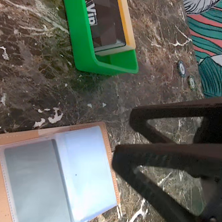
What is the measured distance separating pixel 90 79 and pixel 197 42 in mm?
577

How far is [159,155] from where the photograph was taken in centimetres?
11.8

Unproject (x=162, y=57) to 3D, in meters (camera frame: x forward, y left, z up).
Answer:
(0.504, -0.115, 0.109)

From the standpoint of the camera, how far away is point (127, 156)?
0.412 feet

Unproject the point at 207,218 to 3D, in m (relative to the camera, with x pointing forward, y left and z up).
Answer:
(0.117, -0.053, -0.055)

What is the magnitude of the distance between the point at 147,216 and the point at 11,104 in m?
0.247

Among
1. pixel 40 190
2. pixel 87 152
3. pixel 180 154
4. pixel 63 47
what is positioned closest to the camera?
pixel 180 154

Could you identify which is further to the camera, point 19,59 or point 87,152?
point 87,152

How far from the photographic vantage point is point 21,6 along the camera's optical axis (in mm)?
251

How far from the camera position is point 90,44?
25.9 centimetres

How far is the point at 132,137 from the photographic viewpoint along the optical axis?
34.9 centimetres

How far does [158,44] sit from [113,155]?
0.413 metres

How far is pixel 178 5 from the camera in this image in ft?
2.138

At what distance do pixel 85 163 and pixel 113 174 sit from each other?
5.5 centimetres

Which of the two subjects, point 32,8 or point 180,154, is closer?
point 180,154

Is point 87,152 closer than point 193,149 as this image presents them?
No

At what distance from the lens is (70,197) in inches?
8.88

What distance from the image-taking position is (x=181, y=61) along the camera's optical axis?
582mm

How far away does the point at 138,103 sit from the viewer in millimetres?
386

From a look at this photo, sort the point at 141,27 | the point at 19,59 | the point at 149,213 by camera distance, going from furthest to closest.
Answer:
1. the point at 141,27
2. the point at 149,213
3. the point at 19,59

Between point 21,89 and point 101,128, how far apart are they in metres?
0.107

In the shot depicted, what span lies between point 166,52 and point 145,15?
3.59 inches

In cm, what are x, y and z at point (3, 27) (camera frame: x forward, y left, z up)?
(22.9, 10.4, 7.5)
